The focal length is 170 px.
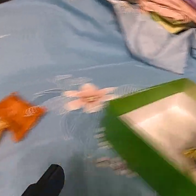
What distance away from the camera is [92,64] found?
18.48 inches

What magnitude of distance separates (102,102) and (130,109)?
0.280ft

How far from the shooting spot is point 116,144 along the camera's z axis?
8.45 inches

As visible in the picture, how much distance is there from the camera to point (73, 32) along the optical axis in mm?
491

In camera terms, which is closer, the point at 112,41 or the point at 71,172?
the point at 71,172

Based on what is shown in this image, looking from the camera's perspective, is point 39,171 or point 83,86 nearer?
point 39,171

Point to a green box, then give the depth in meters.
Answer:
[159, 183], 0.161 meters

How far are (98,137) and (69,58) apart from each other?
0.293 meters

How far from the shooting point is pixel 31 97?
338 mm

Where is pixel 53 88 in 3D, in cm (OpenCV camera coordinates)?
(-9.9, -2.2, 36.5)

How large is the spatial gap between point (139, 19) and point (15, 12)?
398 millimetres

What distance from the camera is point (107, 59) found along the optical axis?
0.507m

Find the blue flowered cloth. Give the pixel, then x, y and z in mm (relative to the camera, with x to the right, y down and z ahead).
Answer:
(40,61), at (-162, -101, 445)

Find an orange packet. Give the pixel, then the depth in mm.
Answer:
[18,114], 253 mm

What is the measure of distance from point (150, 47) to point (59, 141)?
41.9 centimetres

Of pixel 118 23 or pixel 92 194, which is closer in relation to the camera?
pixel 92 194

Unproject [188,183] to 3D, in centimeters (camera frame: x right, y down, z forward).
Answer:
(7.9, 7.7, 12.3)

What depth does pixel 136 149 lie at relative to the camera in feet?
0.590

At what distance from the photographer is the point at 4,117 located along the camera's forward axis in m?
0.240

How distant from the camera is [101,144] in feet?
0.793
